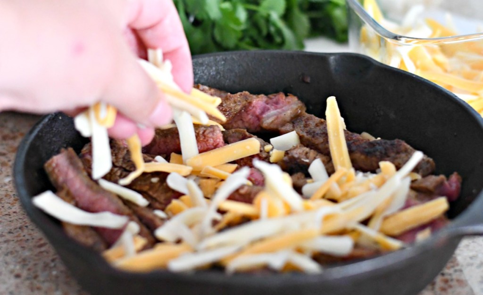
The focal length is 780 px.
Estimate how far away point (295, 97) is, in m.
0.463
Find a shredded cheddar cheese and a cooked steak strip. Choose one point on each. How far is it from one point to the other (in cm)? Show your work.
Shredded cheddar cheese: pixel (224, 154), depth ≈ 40.5 cm
Cooked steak strip: pixel (311, 129), depth ≈ 44.0 cm
Offset in the image plane ≈ 5.0 cm
Depth offset = 44.0 − 40.5 = 3.5 cm
Distance = √(offset in the image plane² + depth offset²) = √(5.0² + 3.5²) = 6.1 cm
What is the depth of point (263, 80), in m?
0.473
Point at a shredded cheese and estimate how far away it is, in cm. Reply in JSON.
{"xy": [76, 213], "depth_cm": 35.7}
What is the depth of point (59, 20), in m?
0.312
